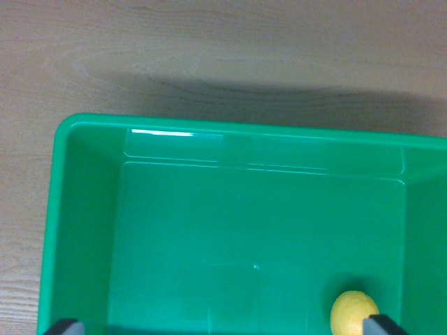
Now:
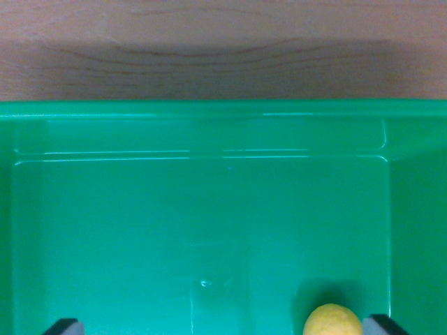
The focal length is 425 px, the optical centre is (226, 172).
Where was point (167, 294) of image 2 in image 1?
[226, 272]
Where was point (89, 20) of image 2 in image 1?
[185, 62]
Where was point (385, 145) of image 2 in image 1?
[403, 171]
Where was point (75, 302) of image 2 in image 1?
[156, 272]
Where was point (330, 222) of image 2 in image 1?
[357, 228]
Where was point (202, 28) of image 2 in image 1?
[268, 74]
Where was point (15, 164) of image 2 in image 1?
[123, 163]
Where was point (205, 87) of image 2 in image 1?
[267, 117]
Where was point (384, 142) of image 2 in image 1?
[403, 169]
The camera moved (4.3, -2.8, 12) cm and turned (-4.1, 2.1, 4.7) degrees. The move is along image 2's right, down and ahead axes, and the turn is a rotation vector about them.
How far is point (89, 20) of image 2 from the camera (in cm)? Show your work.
In image 1: (185, 62)
Lens distortion: small
With the camera's turn undone = (185, 62) rotated by (4.1, -2.1, -4.7) degrees = (158, 33)
Shift in x = 158 - 89 = 69 px
Pixels from centre = 158 - 226 = -68 px
Depth = (focal length * move right - pixels from centre * move ahead) / shift = (425 * 4.3 - (-68) * 12) / 69 = (1827.5 - (-816)) / 69 = 2643.5 / 69 = 38.3 cm
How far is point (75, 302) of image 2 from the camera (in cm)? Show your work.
In image 1: (156, 272)
Lens distortion: small
With the camera's turn undone = (156, 272) rotated by (4.1, -2.1, -4.7) degrees = (148, 247)
Shift in x = 148 - 75 = 73 px
Pixels from centre = 148 - 226 = -78 px
Depth = (focal length * move right - pixels from centre * move ahead) / shift = (425 * 4.3 - (-78) * 12) / 73 = (1827.5 - (-936)) / 73 = 2763.5 / 73 = 37.9 cm
